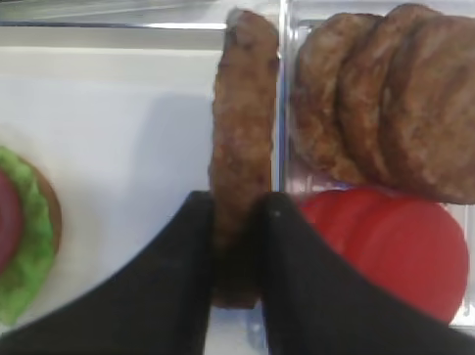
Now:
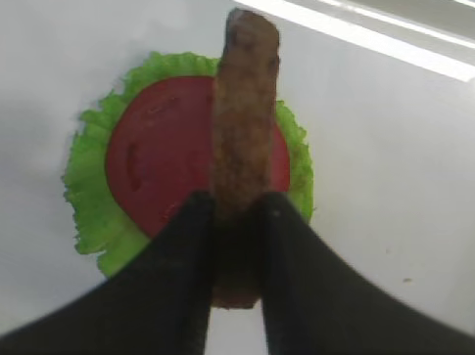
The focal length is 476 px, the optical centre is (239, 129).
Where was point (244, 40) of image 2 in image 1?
moved
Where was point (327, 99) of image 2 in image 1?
[51, 132]
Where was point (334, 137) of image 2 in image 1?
[67, 161]
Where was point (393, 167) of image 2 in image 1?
[121, 171]
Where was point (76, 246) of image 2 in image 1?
out of view
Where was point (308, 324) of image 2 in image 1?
on the gripper
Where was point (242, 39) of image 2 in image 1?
moved
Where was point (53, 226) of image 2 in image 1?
out of view
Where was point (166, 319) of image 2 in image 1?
on the gripper
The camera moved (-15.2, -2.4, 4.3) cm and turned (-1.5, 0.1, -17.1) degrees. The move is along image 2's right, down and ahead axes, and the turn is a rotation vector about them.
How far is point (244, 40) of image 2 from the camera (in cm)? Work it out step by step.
Match in image 1: it moved, so can't triangulate
Depth ≈ 11.7 cm
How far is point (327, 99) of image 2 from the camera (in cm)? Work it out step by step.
Match in image 1: (51, 132)
Lens distortion: small
Corrected for the turn = (51, 132) rotated by (1.5, -0.1, 17.1) degrees = (59, 64)
Shift in x = 59 - 327 = -268 px
Pixels from centre = 59 - 239 = -180 px
Depth = (focal length × move right - pixels from centre × move ahead) / shift = (476 × (-15.2) - (-180) × 4.3) / (-268) = (-7235.2 - (-774)) / (-268) = -6461.2 / (-268) = 24.1 cm
